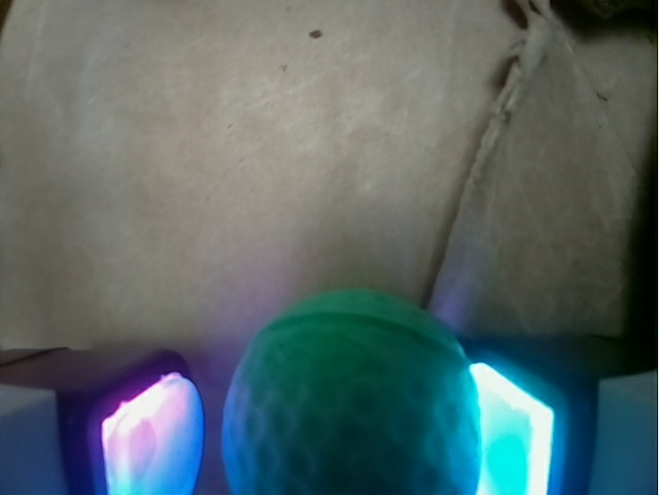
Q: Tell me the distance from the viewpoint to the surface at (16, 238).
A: 6.7 centimeters
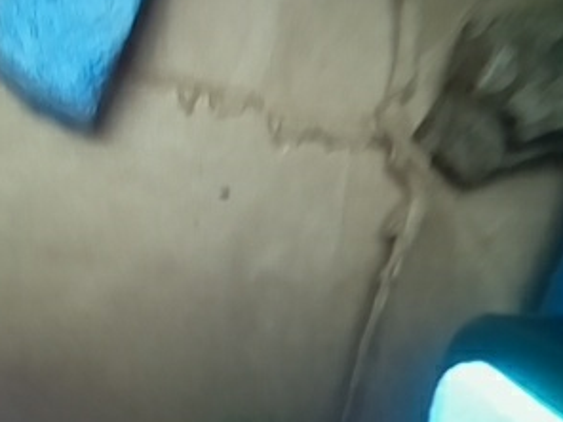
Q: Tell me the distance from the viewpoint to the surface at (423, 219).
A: 13.4 centimeters
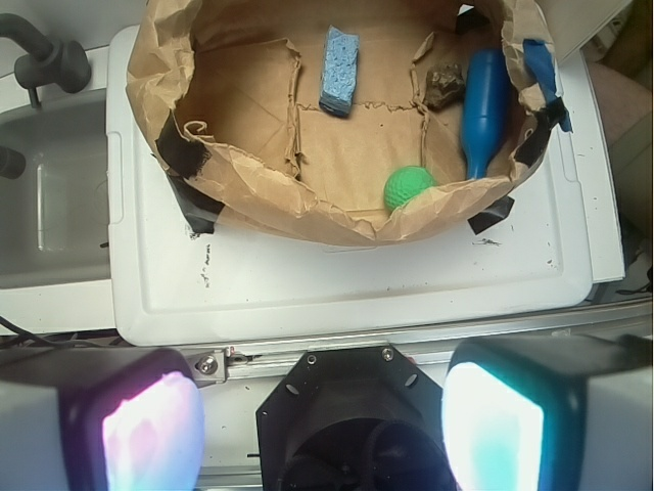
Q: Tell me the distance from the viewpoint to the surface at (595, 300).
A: 27.2 centimeters
